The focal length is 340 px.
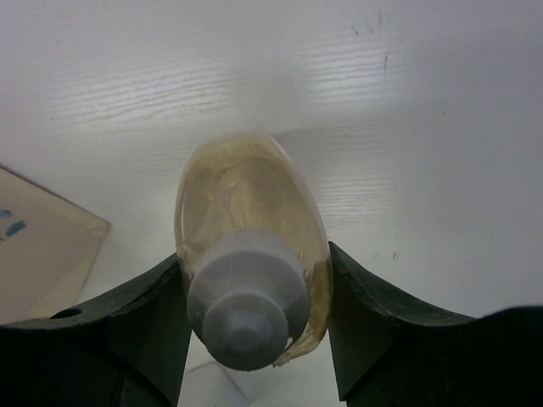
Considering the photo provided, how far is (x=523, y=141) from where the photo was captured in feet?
0.873

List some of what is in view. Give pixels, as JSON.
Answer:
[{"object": "amber bottle", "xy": [247, 204]}]

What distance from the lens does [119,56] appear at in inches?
10.50

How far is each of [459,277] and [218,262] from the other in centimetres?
29.1

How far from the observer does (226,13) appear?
9.89 inches

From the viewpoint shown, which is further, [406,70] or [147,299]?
[406,70]

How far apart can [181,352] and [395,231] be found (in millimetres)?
233

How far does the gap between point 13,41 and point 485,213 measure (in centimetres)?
41.9

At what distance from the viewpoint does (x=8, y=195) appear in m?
0.301

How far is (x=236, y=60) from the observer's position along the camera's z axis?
26.2 centimetres

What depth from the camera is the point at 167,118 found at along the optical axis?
0.280 m

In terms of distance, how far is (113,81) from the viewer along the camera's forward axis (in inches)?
10.77

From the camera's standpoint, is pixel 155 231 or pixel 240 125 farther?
pixel 155 231

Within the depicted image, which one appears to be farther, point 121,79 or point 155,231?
point 155,231

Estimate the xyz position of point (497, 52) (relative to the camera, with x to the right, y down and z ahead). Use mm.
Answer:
(167, -115, 247)

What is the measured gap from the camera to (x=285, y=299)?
9.2 cm

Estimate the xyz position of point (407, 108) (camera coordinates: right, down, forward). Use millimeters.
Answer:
(107, -77, 264)

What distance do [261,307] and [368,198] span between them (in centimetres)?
22.7
